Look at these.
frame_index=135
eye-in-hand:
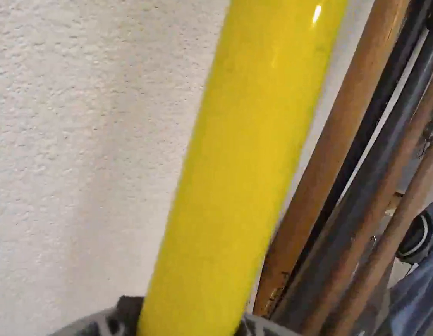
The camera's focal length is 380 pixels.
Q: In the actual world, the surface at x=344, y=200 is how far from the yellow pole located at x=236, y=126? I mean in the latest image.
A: The surface at x=344, y=200 and the yellow pole located at x=236, y=126 are 537mm apart.
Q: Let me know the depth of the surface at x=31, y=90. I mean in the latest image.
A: The photo places the surface at x=31, y=90 at a depth of 213mm.
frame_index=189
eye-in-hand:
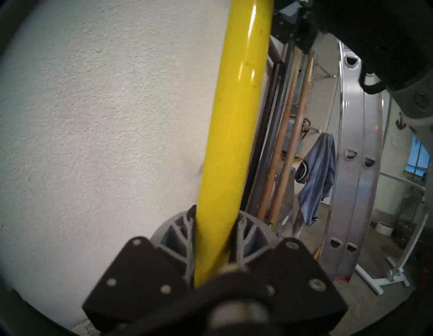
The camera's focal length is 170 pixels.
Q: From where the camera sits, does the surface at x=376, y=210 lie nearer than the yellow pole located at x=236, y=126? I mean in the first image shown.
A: No.
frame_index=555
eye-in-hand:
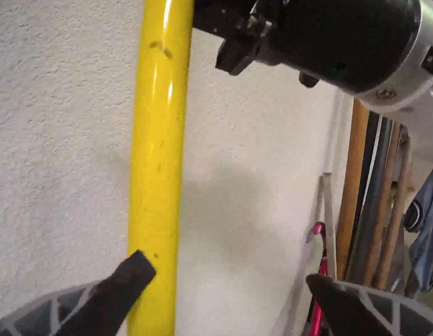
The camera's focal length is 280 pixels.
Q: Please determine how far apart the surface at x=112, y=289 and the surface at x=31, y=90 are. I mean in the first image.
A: distance from the surface at x=112, y=289 to the surface at x=31, y=90 is roughly 220mm
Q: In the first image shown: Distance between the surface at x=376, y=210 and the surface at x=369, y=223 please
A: The estimated distance from the surface at x=369, y=223 to the surface at x=376, y=210 is 22mm.
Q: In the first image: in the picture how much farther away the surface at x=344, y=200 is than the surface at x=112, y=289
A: Depth-wise, the surface at x=344, y=200 exceeds the surface at x=112, y=289 by 231mm.
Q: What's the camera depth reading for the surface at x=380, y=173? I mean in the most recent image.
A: Along the camera's viewing axis, the surface at x=380, y=173 is 755mm out.
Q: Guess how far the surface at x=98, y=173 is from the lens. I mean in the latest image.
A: From the lens, the surface at x=98, y=173 is about 268mm away.
